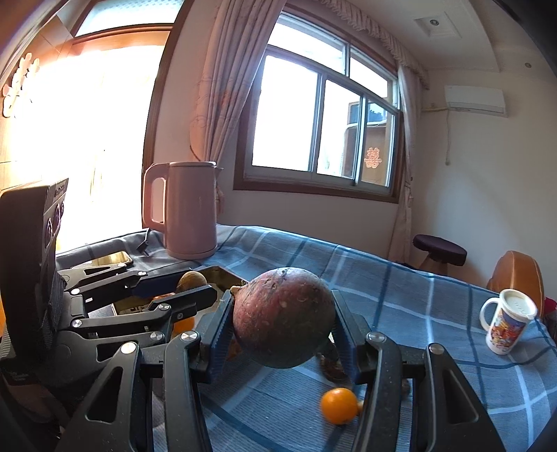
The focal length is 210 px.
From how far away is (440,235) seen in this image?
1945mm

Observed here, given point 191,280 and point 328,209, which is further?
point 328,209

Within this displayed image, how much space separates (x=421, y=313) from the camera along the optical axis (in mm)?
325

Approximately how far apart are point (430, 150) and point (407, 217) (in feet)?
2.938

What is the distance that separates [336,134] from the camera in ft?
5.271

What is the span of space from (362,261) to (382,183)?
202.2 cm

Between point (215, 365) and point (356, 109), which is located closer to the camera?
point (215, 365)

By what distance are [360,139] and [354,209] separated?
0.652 meters

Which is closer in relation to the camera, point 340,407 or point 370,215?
point 340,407

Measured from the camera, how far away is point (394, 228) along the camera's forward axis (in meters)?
2.194

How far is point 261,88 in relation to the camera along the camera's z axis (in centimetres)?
116.9

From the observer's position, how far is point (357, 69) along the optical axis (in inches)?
59.62

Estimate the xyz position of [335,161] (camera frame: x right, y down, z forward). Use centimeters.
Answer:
(45.7, -66.0, 168.5)

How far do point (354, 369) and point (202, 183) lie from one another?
18.70 inches

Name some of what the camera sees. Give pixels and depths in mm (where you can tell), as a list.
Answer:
- pink kettle (189,208): 457 mm
- small orange fruit (339,406): 149 mm
- printed mug (506,319)
- large reddish-purple fruit (284,318): 78 mm

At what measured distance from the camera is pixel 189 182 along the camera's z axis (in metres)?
0.438

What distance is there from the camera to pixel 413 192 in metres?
2.199

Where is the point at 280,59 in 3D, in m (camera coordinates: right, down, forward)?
(-0.004, -1.306, 1.145)
